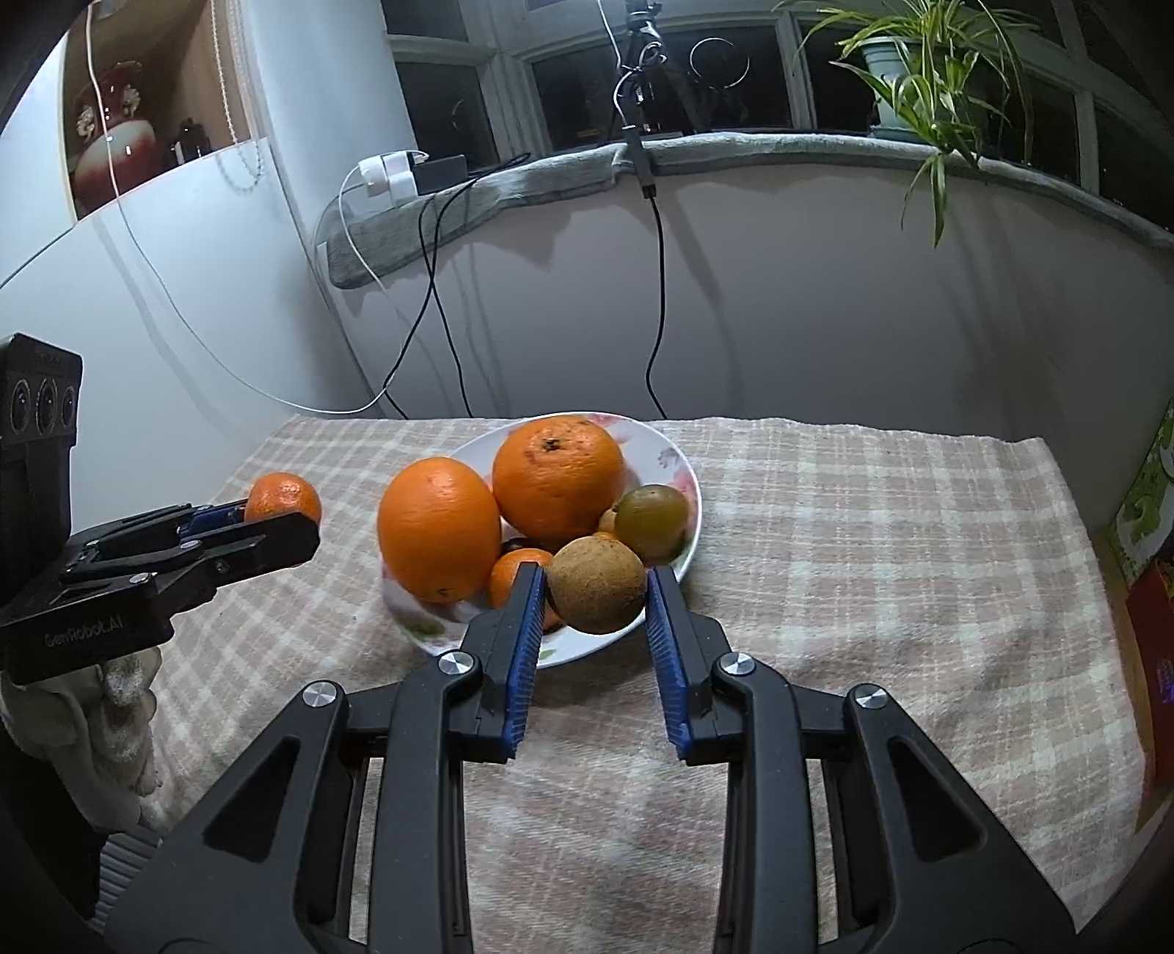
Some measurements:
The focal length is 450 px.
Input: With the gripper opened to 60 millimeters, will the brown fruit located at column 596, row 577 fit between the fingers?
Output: yes
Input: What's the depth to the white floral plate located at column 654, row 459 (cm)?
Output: approximately 25.5 centimeters
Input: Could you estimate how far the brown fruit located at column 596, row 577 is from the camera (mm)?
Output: approximately 110 millimeters
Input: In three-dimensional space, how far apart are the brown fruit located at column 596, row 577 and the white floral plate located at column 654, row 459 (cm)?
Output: approximately 15.2 centimeters
